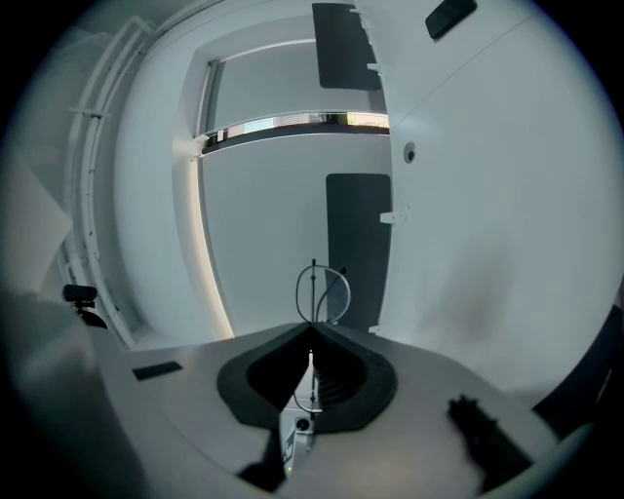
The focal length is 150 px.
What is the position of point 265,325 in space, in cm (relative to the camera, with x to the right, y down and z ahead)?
(-32.1, 50.3, 87.1)

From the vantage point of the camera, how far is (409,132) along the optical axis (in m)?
0.312

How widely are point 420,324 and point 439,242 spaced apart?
232mm

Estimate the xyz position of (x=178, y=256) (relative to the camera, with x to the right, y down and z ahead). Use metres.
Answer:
(-0.711, 0.046, 0.608)

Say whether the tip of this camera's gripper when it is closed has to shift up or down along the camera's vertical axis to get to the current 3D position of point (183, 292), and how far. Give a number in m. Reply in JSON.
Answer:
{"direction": "down", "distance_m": 0.206}

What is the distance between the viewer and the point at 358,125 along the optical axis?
2.001 ft

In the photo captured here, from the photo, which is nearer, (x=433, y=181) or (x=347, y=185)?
(x=433, y=181)

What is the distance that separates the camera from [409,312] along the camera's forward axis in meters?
0.392

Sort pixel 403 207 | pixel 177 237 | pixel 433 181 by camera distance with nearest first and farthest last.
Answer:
pixel 433 181 < pixel 403 207 < pixel 177 237

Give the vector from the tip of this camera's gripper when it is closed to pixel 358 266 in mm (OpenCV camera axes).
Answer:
(173, 18, 441)

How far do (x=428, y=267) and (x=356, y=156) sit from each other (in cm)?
55.1

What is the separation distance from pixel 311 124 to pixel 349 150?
0.838 ft

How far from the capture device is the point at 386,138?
22.21 inches

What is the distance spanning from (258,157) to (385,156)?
0.595 meters

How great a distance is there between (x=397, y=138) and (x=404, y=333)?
2.132 ft

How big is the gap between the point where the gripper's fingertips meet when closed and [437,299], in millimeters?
347

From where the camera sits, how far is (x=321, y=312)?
768 millimetres

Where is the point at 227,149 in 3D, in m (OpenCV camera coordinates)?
(-0.439, -0.497, 0.596)

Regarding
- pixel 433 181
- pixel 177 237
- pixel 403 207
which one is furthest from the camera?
pixel 177 237

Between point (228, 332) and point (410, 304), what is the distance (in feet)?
3.785

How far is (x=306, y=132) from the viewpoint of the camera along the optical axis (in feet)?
1.914

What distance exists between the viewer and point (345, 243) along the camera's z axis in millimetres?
521

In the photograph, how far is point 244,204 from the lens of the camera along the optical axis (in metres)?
0.671

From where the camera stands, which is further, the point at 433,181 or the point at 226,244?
the point at 226,244

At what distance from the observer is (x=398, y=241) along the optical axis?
1.543 feet

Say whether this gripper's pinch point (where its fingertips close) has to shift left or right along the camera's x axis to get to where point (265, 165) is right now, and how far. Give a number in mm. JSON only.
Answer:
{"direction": "left", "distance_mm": 223}

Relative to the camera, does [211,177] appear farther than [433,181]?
Yes
